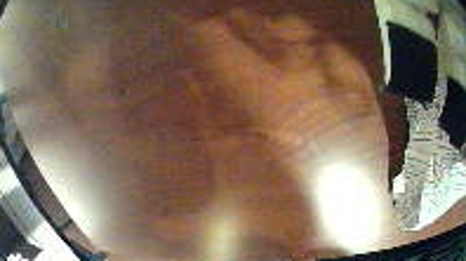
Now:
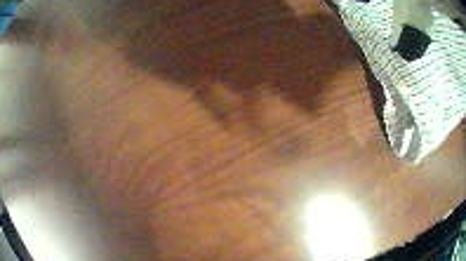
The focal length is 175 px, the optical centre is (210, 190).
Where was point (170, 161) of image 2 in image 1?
[363, 132]
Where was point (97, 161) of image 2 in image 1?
[260, 109]
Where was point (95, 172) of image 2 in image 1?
[249, 124]
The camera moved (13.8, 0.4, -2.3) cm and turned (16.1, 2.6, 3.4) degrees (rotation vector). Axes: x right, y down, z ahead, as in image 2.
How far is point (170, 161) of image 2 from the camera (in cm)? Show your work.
Match in image 1: (363, 132)
Lens distortion: too large to triangulate
Depth ≈ 13.8 cm
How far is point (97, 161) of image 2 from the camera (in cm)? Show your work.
Match in image 1: (260, 109)
Lens distortion: too large to triangulate
Depth ≈ 15.4 cm
